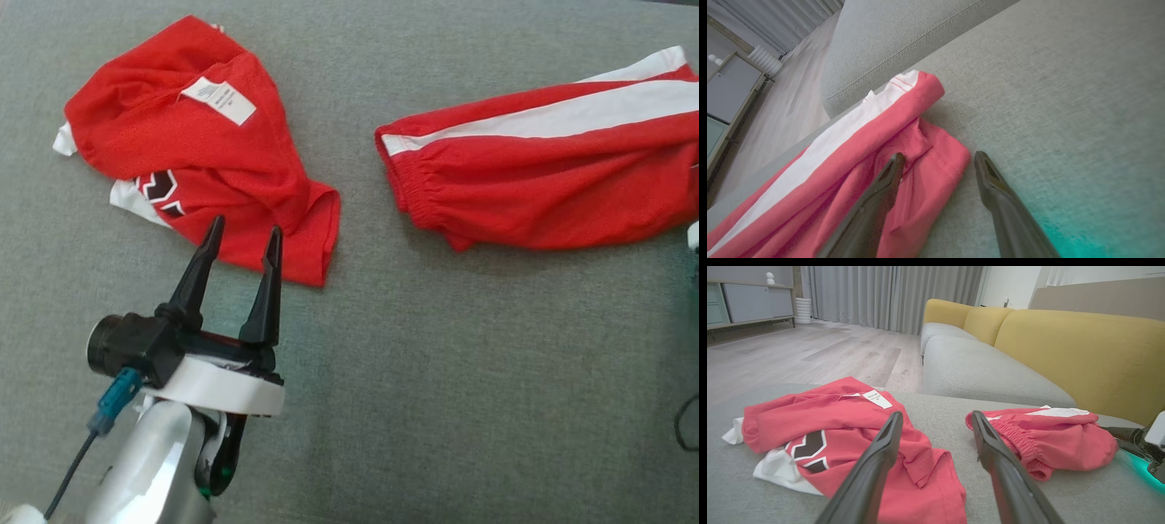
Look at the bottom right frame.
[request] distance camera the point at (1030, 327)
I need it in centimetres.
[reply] About 110 cm.
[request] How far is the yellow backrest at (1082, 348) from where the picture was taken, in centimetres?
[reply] About 72 cm.
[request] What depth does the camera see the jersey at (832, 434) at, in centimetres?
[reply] About 15 cm.
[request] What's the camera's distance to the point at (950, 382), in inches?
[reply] About 24 in.
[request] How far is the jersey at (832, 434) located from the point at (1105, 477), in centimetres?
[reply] About 36 cm.
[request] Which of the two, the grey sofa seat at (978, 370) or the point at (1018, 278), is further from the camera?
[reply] The point at (1018, 278).
